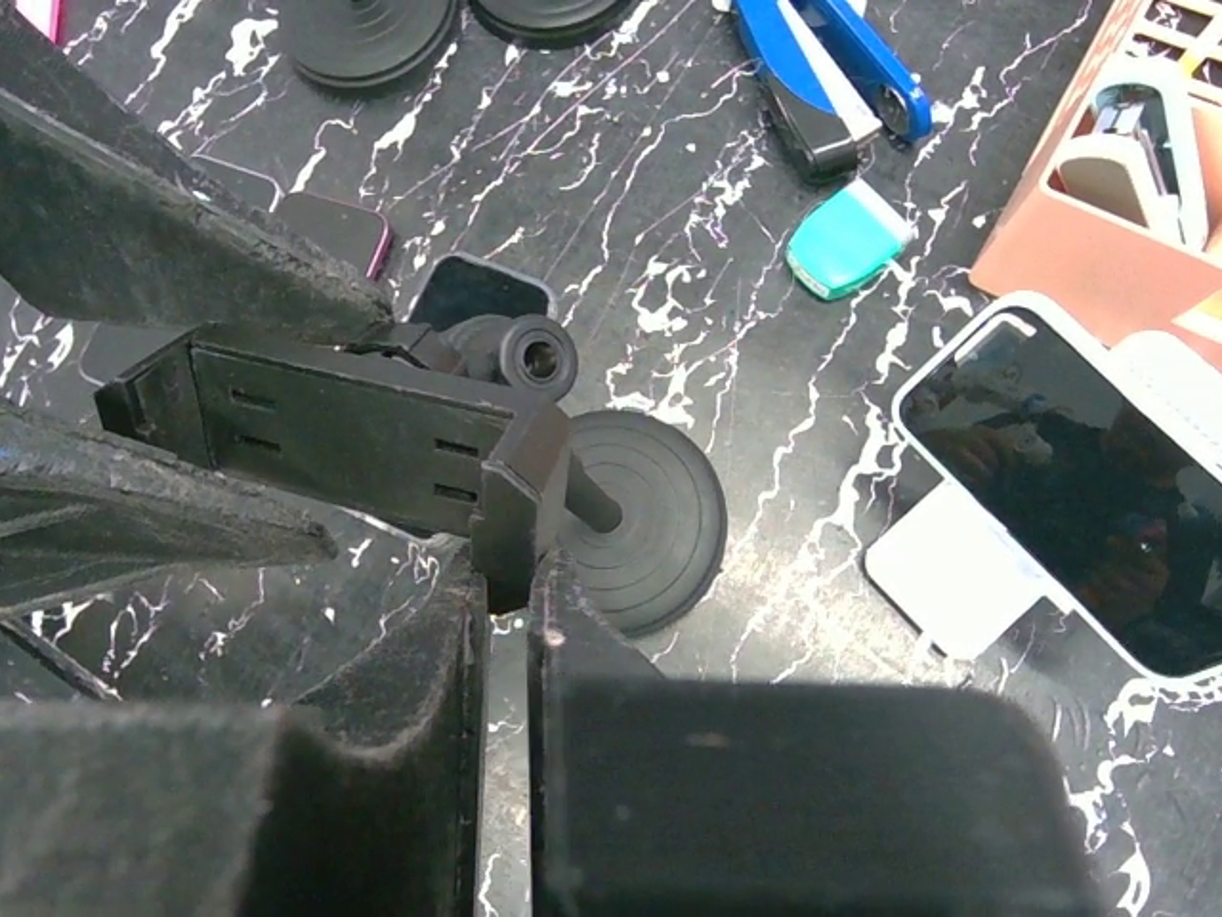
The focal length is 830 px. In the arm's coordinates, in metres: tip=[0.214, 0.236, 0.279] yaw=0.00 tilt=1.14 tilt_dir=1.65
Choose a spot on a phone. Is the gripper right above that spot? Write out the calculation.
Phone: pixel (1179, 558)
Spot straight below the gripper: (515, 565)
Error right in the image ≈ 0.202 m
Error up in the image ≈ 0.020 m
Image right, in the arm's axes = (cos(yaw), sin(yaw)) = (cos(0.00), sin(0.00)) = (1.000, 0.000)
Image up, in the arm's axes = (-sin(yaw), cos(yaw)) = (0.000, 1.000)
Move = error right × image right + error up × image up = 0.202 × (1.000, 0.000) + 0.020 × (0.000, 1.000) = (0.202, 0.020) m
Goal = tip + move = (0.214, 0.236) + (0.202, 0.020) = (0.416, 0.256) m
Length of the move = √(0.202² + 0.020²) = 0.203 m
Lined up (within 0.02 m)? 0.203 ≥ 0.02, so no
